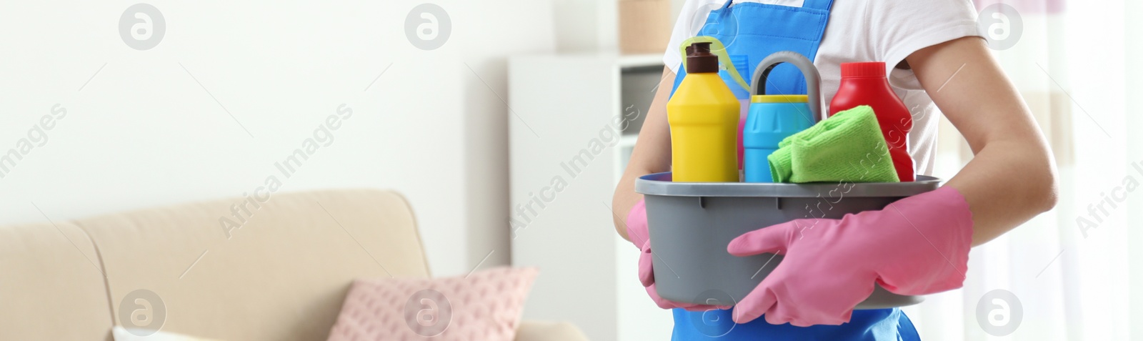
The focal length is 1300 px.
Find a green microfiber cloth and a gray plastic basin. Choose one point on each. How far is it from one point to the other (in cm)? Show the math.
Green microfiber cloth: pixel (836, 151), depth ≈ 135.8 cm
Gray plastic basin: pixel (736, 214), depth ≈ 147.6 cm
Difference in the image plane ≈ 11.3 cm
Depth difference = 147.6 - 135.8 = 11.8 cm
Straight-line distance = sqrt(difference in the image plane^2 + depth difference^2) = sqrt(11.3^2 + 11.8^2) = 16.3 cm
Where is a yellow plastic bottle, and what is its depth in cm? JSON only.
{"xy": [703, 123], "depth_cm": 147.8}
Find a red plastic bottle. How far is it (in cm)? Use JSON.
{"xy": [883, 106], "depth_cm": 146.7}
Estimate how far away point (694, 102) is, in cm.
148.5
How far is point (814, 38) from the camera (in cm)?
166.0
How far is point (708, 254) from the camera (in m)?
1.504
